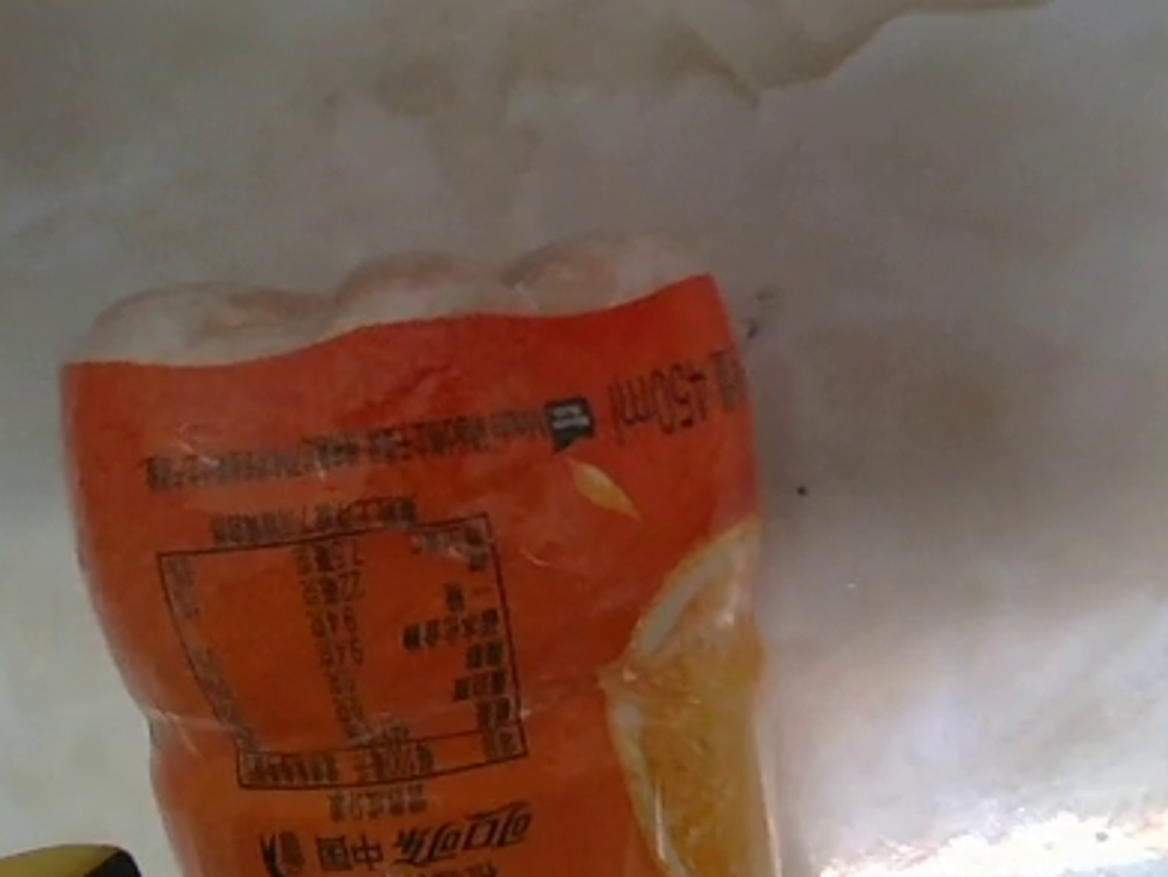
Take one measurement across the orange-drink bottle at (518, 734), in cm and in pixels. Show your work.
Real span ≈ 5.1 cm
Opposite edges: (154, 770), (753, 712)
Span in pixels = sqrt((753 - 154)^2 + (770 - 712)^2) = 602 px
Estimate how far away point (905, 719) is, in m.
0.150
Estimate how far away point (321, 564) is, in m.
0.085
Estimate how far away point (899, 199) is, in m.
0.139
